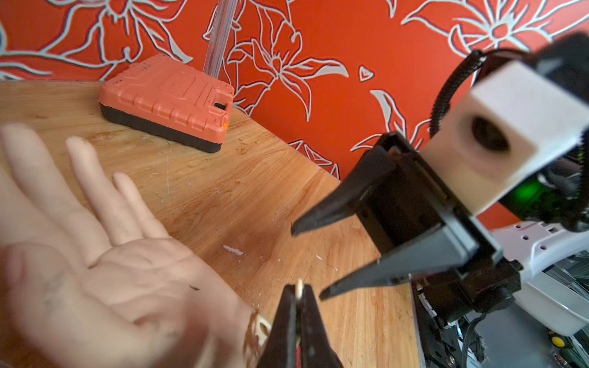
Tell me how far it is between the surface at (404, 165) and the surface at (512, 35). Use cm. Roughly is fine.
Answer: It comes to 58 centimetres.
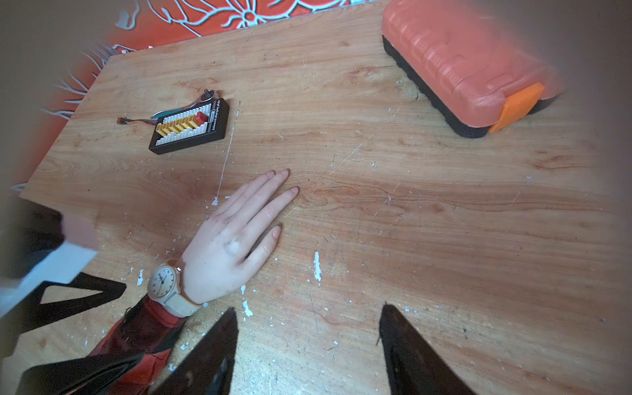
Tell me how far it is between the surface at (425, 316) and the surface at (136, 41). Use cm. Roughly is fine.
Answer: It comes to 90 centimetres.
